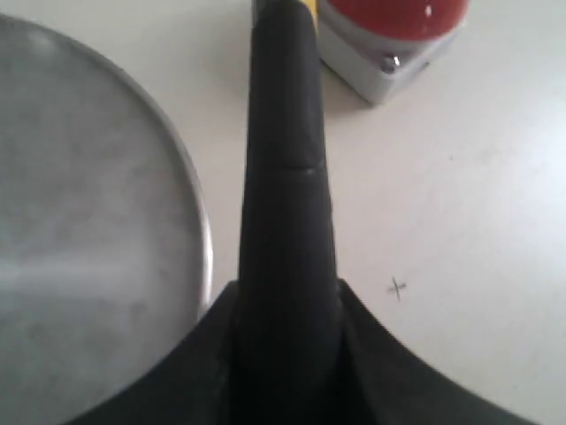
Query: what's the gap in depth from point (x=311, y=72) to point (x=121, y=264)
Result: 7.7 cm.
Query: Distance, point (x=296, y=402) to point (x=122, y=351)?
Result: 12.2 cm.
Query: So is point (x=296, y=402) further from the camera than 4.6 cm, would you say? Yes or no?
Result: Yes.
